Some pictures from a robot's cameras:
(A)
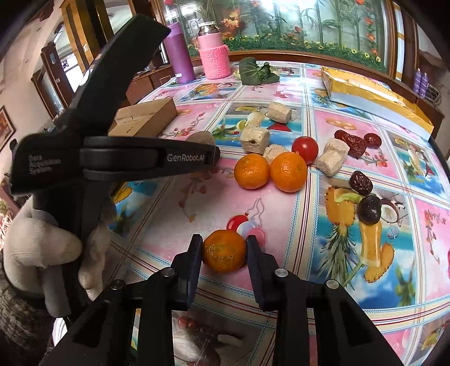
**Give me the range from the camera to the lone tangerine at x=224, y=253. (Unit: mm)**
About 104 mm.

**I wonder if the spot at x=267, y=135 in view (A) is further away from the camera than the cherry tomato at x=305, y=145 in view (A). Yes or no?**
Yes.

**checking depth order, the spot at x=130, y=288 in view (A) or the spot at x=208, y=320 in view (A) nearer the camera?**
The spot at x=130, y=288 in view (A), by the look of it.

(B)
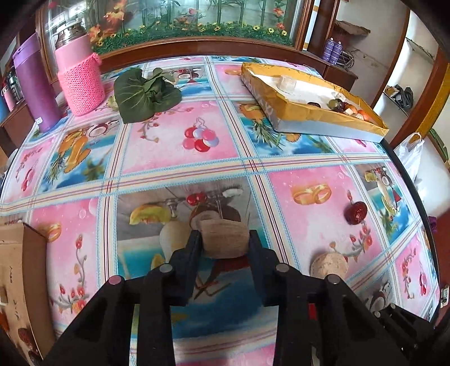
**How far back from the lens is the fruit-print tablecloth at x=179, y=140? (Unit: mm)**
Estimated at 183 mm.

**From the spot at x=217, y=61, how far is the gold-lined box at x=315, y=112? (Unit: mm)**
272 mm or so.

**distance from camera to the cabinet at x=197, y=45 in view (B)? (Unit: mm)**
Around 759 mm.

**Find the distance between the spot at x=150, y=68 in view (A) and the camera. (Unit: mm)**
About 1206 mm from the camera.

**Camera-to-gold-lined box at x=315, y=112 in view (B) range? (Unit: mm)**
The depth is 175 mm.

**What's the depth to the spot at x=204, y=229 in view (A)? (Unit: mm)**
Depth: 144 mm.

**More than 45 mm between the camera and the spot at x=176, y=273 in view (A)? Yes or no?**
Yes.

